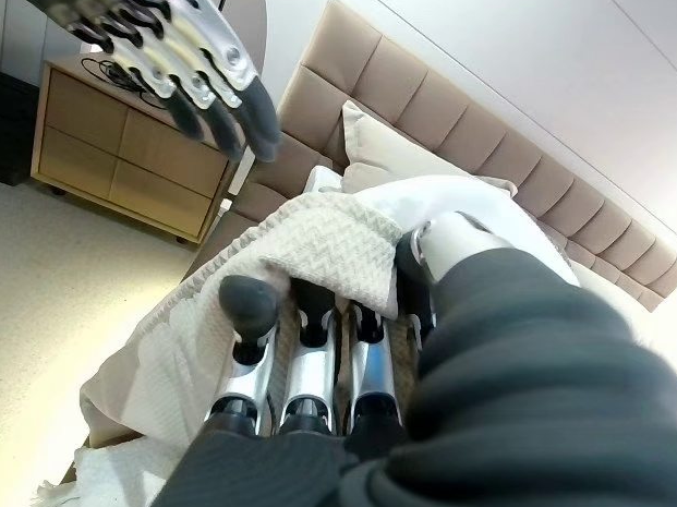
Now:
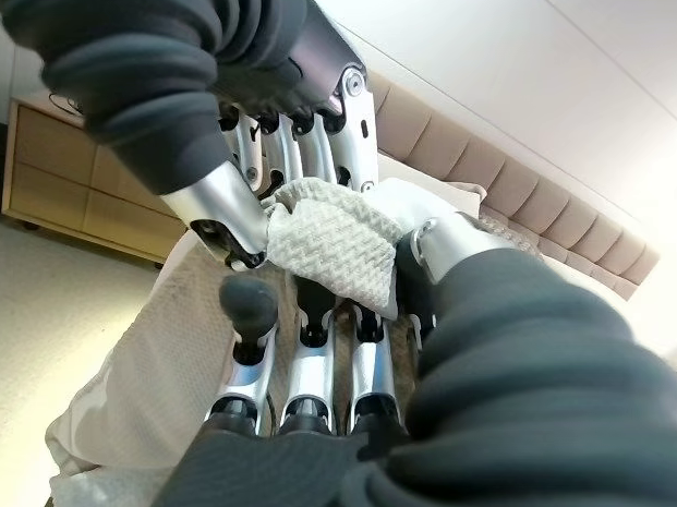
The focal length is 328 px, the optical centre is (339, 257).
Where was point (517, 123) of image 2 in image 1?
[557, 119]
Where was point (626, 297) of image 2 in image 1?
[650, 308]
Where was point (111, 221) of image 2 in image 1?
[137, 193]
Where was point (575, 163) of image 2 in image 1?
[614, 165]
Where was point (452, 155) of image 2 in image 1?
[487, 147]
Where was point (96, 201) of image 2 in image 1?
[123, 171]
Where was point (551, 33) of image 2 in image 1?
[604, 24]
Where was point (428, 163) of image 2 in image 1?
[461, 154]
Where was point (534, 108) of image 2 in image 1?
[578, 104]
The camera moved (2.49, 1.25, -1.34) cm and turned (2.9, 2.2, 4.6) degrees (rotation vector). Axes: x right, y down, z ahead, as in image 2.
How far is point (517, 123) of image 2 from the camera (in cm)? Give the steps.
Same point in image 1: (557, 119)
Lens distortion: small
Corrected for the turn = (557, 119) rotated by (-2.9, -2.2, -4.6) degrees = (525, 125)
Parallax in x = 525 - 517 = 8 px, too small to triangulate
Estimated depth ≈ 134.8 cm
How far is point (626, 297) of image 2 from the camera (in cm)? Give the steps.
Same point in image 1: (650, 308)
Lens distortion: small
Corrected for the turn = (650, 308) rotated by (-2.9, -2.2, -4.6) degrees = (633, 299)
Parallax in x = 633 - 626 = 7 px, too small to triangulate
Estimated depth ≈ 160.0 cm
